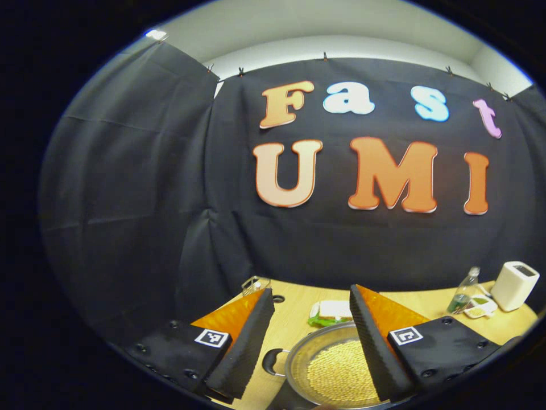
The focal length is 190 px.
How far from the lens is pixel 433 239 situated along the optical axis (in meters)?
0.467

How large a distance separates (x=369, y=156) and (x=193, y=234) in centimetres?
82.3

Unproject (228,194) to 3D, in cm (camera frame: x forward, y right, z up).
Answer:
(86.5, -22.1, 5.8)

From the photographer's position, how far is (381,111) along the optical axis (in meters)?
0.531

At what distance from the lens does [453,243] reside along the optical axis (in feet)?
1.374

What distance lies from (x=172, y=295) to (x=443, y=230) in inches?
46.23

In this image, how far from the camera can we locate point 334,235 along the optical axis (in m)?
0.655

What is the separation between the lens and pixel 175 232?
2.246 ft

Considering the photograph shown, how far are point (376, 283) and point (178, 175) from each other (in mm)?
996

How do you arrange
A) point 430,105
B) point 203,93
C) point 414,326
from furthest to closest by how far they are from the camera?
1. point 203,93
2. point 430,105
3. point 414,326

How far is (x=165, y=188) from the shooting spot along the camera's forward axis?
2.166 feet

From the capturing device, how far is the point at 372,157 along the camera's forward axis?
56.3cm

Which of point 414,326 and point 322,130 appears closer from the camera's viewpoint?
point 414,326

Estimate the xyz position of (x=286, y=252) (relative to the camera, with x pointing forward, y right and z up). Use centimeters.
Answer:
(76.5, 5.4, -23.7)

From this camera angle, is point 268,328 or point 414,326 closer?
point 414,326

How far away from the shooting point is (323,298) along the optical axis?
0.585 m

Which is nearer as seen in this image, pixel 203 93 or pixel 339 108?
pixel 339 108

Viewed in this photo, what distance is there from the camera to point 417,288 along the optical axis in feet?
1.619

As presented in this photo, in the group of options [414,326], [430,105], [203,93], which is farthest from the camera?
[203,93]

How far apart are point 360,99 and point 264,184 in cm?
59.8

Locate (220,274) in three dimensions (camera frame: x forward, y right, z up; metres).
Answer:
(0.843, -0.286, -0.397)

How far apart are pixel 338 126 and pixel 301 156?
0.682 ft

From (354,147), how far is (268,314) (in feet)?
2.174
